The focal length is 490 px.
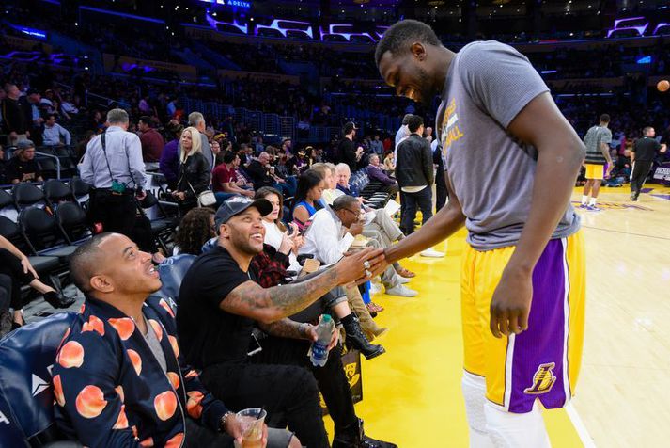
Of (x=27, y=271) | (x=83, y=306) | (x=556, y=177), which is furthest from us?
(x=27, y=271)

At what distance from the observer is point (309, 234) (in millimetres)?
3977

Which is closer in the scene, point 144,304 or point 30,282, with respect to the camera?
point 144,304

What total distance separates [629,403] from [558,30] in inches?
1450

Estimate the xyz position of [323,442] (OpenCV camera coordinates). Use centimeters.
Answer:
(-5, 95, 211)

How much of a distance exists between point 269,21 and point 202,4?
5021 millimetres

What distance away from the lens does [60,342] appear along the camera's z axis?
152 centimetres

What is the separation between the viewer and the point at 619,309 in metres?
4.29

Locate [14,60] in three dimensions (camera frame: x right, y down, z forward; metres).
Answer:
(-8.70, -4.43, 13.23)

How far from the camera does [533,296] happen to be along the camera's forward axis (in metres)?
1.30

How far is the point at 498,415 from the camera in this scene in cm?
138

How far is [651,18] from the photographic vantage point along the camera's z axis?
29.2 metres

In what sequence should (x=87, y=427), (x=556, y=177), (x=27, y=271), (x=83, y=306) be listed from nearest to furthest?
(x=556, y=177)
(x=87, y=427)
(x=83, y=306)
(x=27, y=271)

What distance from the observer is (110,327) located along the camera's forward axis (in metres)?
1.54

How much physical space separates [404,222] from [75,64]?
49.1 feet

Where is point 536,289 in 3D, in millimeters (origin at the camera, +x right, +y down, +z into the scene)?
(537, 174, 1301)

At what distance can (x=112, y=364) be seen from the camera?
1467mm

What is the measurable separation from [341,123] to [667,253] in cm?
1775

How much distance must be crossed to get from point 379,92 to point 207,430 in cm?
3010

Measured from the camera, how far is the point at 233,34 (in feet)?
101

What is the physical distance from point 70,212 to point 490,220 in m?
4.74

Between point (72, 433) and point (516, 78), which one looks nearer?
point (516, 78)

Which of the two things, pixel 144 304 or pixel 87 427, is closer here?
pixel 87 427
